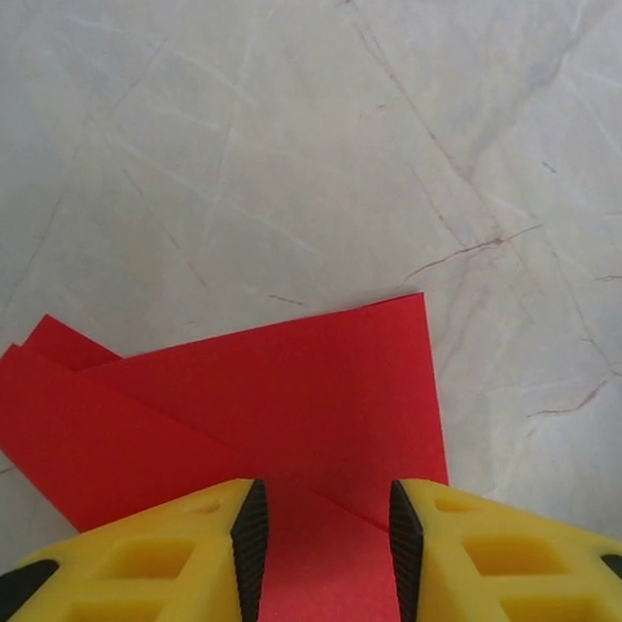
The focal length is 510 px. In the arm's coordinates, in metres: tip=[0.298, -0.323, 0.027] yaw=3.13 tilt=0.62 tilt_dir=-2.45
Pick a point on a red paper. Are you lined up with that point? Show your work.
Red paper: pixel (293, 403)
Spot straight below the gripper: (312, 493)
Error right in the picture ≈ -0.003 m
Error up in the picture ≈ 0.018 m
Picture right, in the arm's axes = (cos(yaw), sin(yaw)) = (cos(3.13), sin(3.13)) = (-1.000, 0.012)
Picture up, in the arm's axes = (-sin(yaw), cos(yaw)) = (-0.012, -1.000)
Move = error right * picture right + error up * picture up = -0.003 * (-1.000, 0.012) + 0.018 * (-0.012, -1.000) = (0.003, -0.018) m
Target = tip + move = (0.298, -0.323) + (0.003, -0.018) = (0.301, -0.341) m
Length of the move = sqrt(0.003^2 + (-0.018)^2) = 0.018 m
Lined up (within 0.02 m)? 0.018 < 0.02, so yes
